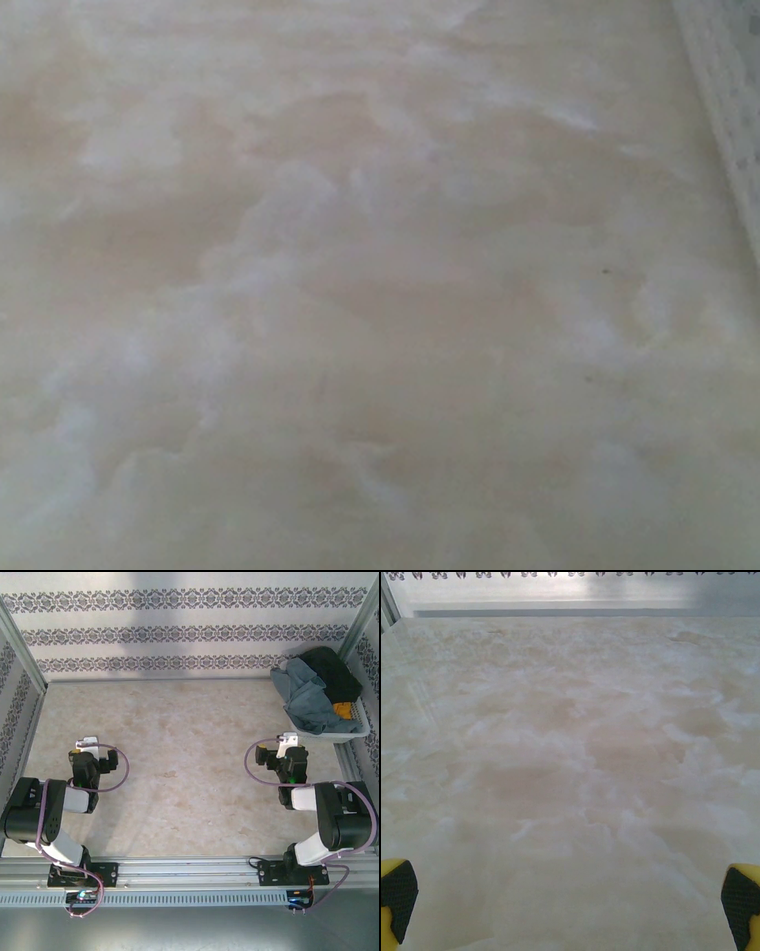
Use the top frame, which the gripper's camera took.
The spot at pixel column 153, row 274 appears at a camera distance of 210 millimetres.
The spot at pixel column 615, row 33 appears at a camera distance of 264 millimetres.
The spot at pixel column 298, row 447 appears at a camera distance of 184 millimetres.
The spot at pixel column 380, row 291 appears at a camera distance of 207 millimetres.
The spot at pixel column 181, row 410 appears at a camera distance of 189 millimetres.
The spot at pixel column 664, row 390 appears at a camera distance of 192 millimetres.
